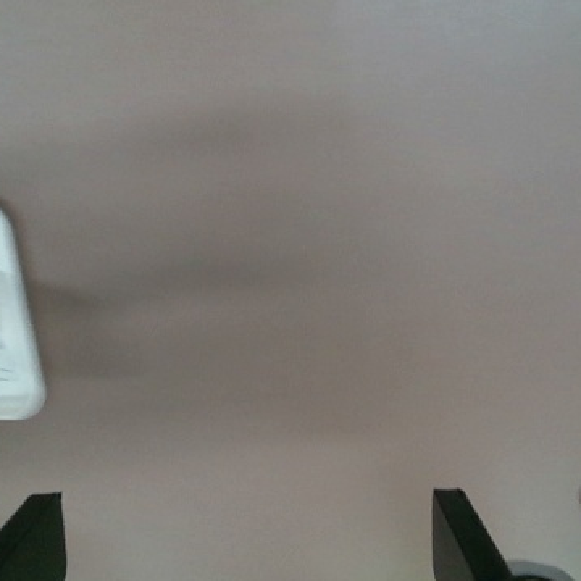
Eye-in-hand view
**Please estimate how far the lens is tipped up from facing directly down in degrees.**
About 22 degrees

